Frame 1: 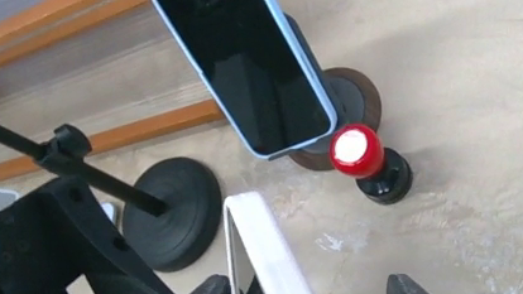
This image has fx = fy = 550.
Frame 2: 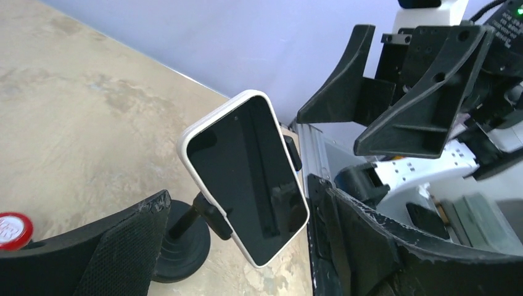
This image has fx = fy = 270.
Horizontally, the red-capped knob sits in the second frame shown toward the left.
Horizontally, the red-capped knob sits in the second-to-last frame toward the right.
